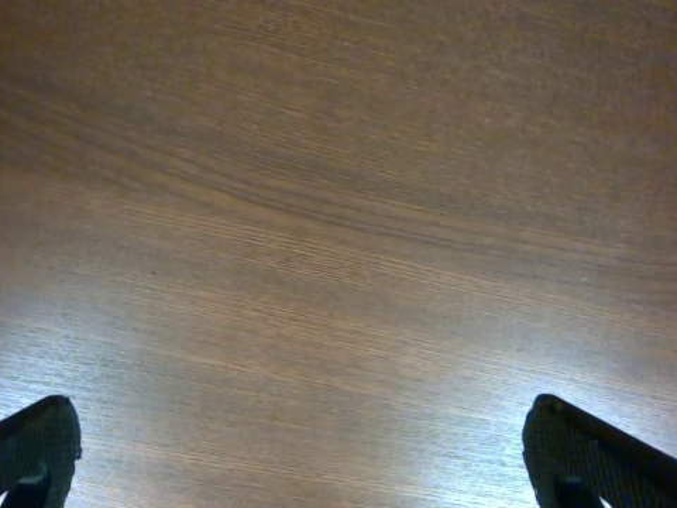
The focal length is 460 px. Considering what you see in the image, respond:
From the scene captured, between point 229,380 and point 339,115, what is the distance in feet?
0.60

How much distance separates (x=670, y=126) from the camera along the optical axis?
287mm

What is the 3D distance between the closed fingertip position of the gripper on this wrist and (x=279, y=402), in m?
0.22

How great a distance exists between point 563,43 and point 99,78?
26.9 cm

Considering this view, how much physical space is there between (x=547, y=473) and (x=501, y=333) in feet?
0.75

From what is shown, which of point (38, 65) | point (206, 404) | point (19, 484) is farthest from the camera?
point (206, 404)

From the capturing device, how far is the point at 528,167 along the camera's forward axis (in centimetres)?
28.5

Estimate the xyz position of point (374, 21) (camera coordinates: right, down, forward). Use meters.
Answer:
(0.020, -0.132, 0.261)

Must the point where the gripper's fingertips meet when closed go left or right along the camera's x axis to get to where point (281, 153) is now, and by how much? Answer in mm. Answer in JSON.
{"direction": "left", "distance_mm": 27}

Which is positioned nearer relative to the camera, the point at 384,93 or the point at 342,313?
the point at 384,93

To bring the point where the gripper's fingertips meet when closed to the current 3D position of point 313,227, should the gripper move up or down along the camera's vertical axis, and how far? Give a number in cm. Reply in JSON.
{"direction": "up", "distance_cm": 5.0}

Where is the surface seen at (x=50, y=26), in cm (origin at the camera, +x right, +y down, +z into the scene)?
(-16.4, -12.9, 24.7)

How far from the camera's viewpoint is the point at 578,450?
0.08 meters

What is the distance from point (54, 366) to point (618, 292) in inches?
14.66

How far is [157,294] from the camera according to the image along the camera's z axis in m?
0.28

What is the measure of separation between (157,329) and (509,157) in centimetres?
24.5

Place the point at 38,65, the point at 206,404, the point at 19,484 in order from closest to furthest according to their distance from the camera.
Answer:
1. the point at 19,484
2. the point at 38,65
3. the point at 206,404

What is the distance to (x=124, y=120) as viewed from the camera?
26.1cm

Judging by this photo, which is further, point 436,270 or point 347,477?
point 347,477

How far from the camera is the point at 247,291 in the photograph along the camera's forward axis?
0.29 m

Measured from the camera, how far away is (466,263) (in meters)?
0.29

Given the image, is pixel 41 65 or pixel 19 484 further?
pixel 41 65

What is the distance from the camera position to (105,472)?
1.007ft

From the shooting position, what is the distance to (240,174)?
27.2 centimetres

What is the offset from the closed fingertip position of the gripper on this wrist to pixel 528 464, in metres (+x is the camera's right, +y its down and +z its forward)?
(0.047, 0.010, 0.003)

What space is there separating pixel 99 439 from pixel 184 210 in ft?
0.56

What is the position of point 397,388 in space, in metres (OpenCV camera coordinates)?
(0.039, 0.090, 0.310)
